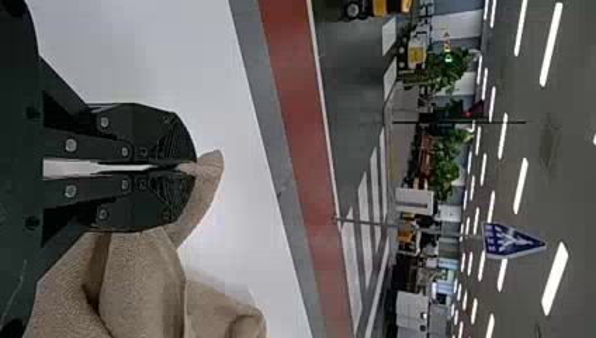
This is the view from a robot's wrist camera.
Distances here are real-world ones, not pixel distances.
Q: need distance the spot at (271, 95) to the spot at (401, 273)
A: 8.27 m
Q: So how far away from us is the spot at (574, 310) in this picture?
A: 3.61 m
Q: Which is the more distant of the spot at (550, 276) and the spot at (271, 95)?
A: the spot at (550, 276)
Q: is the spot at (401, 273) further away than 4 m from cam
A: yep
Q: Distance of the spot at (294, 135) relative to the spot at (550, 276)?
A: 4.38 m
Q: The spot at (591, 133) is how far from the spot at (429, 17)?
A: 11.10 m
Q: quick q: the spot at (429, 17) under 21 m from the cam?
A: yep
